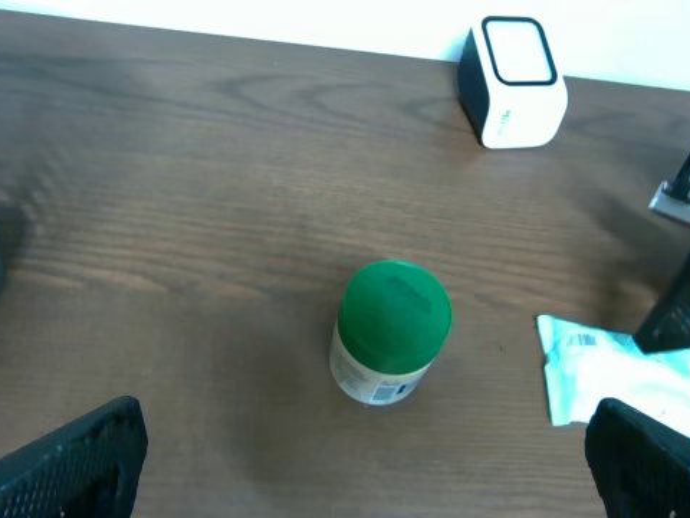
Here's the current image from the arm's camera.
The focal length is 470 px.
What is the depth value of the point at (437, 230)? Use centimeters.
approximately 41.9cm
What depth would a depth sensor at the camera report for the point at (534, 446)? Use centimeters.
approximately 31.7cm
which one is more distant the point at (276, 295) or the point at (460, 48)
the point at (460, 48)
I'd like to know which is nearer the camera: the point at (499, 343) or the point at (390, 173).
the point at (499, 343)
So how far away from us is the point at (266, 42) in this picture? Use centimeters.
approximately 55.4cm
